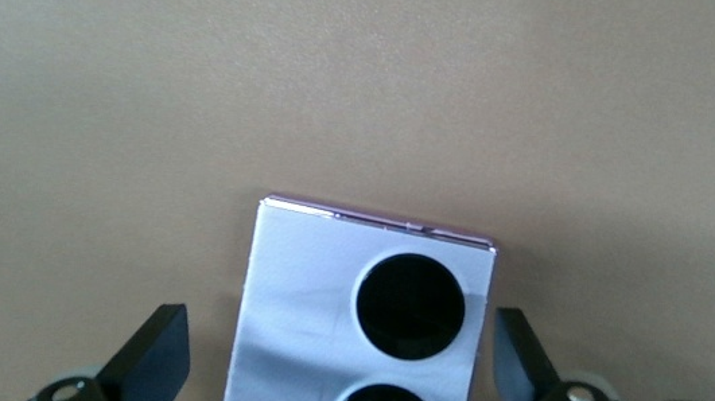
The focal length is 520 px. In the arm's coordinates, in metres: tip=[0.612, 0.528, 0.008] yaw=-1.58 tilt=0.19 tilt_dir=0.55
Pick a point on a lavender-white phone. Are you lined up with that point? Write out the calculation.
Lavender-white phone: at (357, 338)
Going straight down, the gripper lands at: (346, 321)
Offset right in the picture ≈ 0.004 m
Offset up in the picture ≈ -0.004 m
Picture right, in the arm's axes = (cos(yaw), sin(yaw)) = (cos(-1.58), sin(-1.58)) = (-0.009, -1.000)
Picture up, in the arm's axes = (-sin(yaw), cos(yaw)) = (1.000, -0.009)
Move = offset right · picture right + offset up · picture up = 0.004 · (-0.009, -1.000) + (-0.004) · (1.000, -0.009) = (-0.004, -0.004) m
New position = tip + move = (0.612, 0.528) + (-0.004, -0.004) = (0.608, 0.524) m
Distance to move = √((-0.004)² + (-0.004)²) = 0.006 m
Lined up (within 0.02 m)? 0.006 < 0.02, so yes
